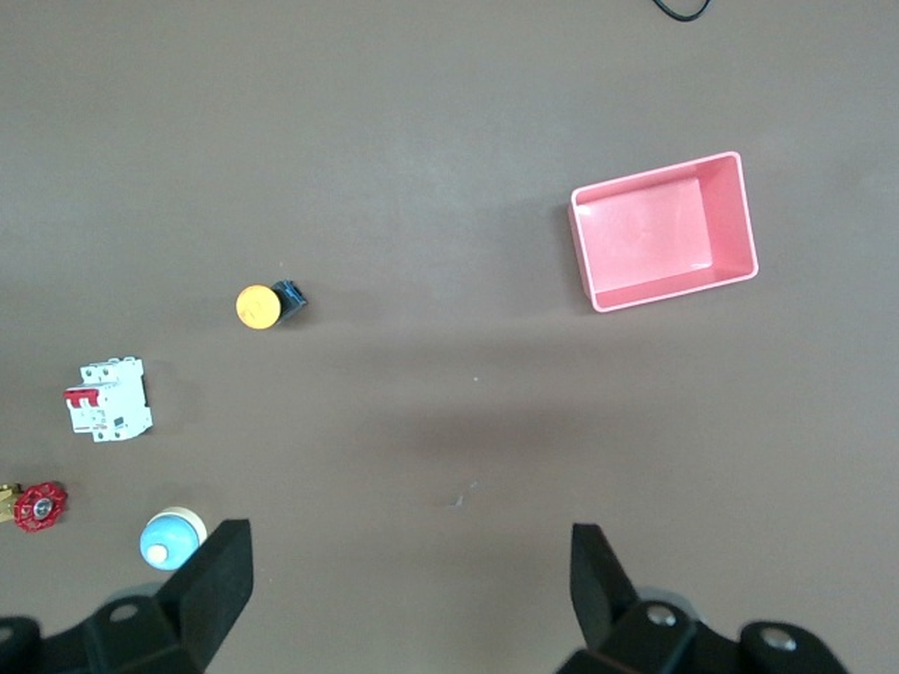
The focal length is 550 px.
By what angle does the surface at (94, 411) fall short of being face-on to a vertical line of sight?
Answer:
about 10°
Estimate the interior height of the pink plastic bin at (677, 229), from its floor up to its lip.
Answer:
about 6.1 cm
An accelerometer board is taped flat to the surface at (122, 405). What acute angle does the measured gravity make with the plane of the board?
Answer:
about 1°
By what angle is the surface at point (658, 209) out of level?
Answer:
about 1°
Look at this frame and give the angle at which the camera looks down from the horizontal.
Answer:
about 81°
